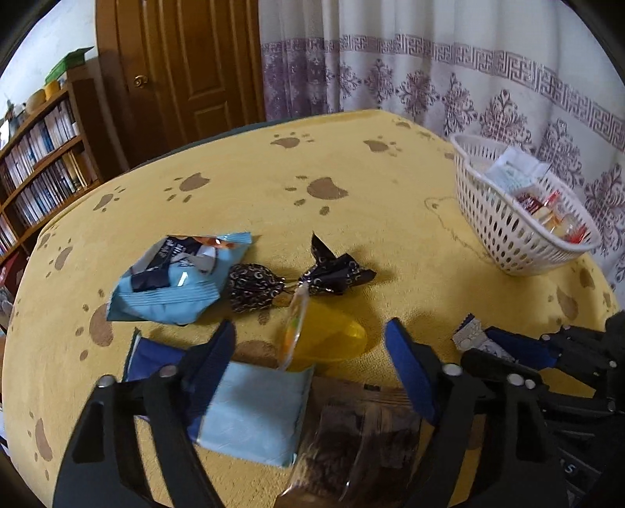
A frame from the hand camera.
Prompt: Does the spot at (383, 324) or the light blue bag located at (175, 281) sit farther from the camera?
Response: the spot at (383, 324)

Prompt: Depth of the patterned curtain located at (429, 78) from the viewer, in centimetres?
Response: 39.7 centimetres

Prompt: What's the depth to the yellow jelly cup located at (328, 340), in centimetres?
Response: 12.1 centimetres

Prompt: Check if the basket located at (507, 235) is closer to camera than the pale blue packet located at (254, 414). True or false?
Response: false

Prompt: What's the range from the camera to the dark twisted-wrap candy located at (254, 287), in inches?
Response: 5.5 inches

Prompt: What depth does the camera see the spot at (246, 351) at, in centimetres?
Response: 13.6 centimetres

